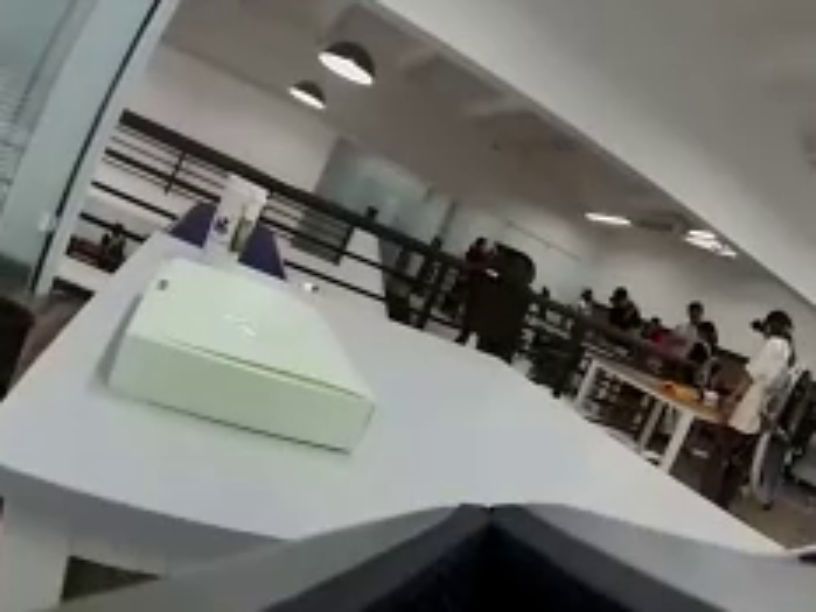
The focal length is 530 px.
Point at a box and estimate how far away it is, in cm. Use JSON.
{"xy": [239, 361], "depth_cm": 46.7}
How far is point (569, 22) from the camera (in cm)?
315.6
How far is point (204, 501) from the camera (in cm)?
34.8
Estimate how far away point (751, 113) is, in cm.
384.5
